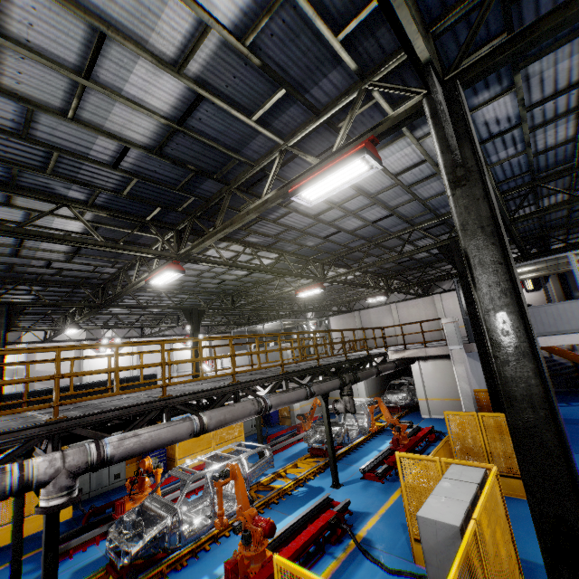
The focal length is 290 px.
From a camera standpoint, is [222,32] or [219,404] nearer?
[222,32]

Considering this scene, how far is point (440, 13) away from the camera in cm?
404

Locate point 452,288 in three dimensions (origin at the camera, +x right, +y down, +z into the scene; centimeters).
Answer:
(1367, -11, 2423)

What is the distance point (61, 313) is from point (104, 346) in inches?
658

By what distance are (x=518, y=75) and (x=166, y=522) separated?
12118 millimetres

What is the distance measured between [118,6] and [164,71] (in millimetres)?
874

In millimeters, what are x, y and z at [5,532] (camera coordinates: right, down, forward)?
(-9154, 7840, 9344)

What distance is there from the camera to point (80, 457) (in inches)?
194

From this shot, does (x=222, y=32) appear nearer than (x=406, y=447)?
Yes

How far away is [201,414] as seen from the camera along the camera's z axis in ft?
22.3

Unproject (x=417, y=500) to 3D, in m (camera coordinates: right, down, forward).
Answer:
(2.85, 4.70, 6.44)

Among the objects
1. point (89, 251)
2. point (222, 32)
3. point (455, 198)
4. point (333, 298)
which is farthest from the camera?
point (333, 298)

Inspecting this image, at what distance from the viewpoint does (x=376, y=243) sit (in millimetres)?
13203

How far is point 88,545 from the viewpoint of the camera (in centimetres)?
852

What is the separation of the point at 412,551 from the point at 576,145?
10.7m

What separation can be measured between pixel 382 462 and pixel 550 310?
887 centimetres

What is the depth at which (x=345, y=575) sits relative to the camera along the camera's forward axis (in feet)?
20.6

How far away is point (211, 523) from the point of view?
25.7 feet

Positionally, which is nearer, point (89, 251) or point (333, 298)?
point (89, 251)

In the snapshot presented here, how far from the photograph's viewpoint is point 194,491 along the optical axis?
11062 mm

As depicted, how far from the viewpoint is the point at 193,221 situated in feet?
28.1

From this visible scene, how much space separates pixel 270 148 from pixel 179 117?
1.91 m

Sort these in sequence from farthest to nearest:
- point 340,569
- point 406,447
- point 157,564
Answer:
1. point 406,447
2. point 157,564
3. point 340,569
